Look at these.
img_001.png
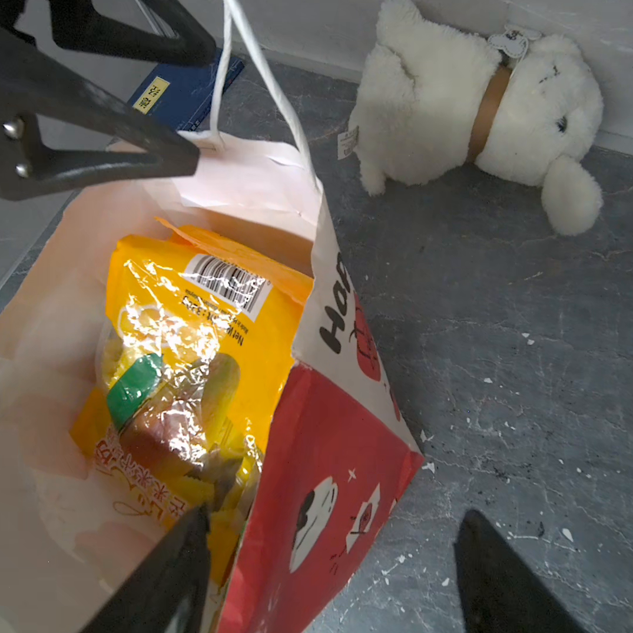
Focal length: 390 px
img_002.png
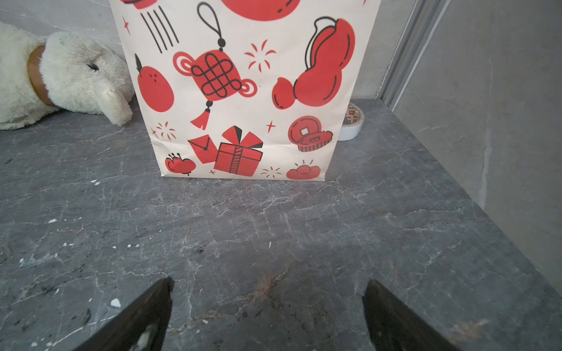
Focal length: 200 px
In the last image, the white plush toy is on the left.
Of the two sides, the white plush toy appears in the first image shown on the right.
